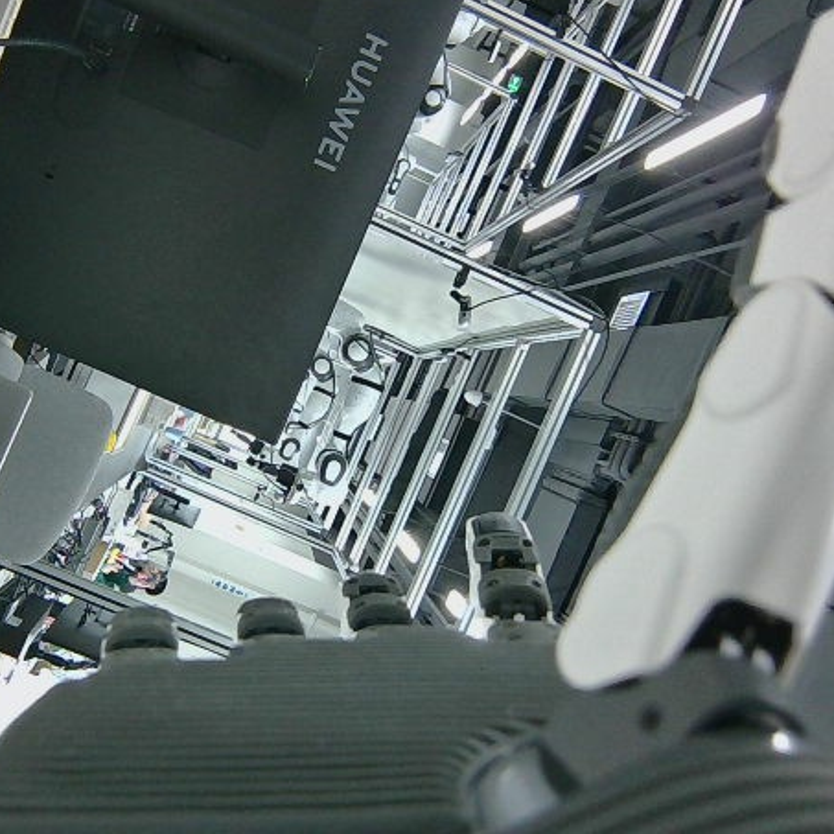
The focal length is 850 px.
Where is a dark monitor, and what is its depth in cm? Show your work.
Pixel: (159, 218)
Opposite edges: (18, 51), (376, 197)
Apparent size = √((376 − 18)² + (197 − 51)²) = 387 px
Physical size ≈ 30.2 cm
Distance = focal length × physical size ÷ apparent size = 850 × 30.2 ÷ 387 = 66.3 cm
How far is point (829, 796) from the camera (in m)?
0.075
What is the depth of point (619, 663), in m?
0.087
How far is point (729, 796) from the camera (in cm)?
7.3
